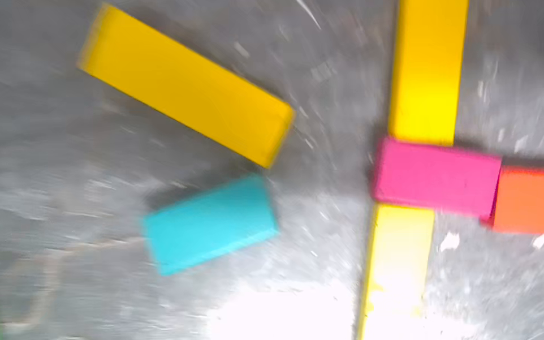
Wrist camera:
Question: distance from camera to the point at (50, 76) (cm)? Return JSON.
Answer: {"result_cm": 20.3}

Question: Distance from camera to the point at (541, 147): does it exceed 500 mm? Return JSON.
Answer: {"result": false}

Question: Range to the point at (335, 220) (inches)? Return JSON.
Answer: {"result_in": 7.8}

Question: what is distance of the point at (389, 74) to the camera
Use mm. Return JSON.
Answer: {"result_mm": 193}

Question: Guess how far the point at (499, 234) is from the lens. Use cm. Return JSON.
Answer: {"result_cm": 19.3}

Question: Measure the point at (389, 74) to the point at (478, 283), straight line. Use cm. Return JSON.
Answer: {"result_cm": 11.8}

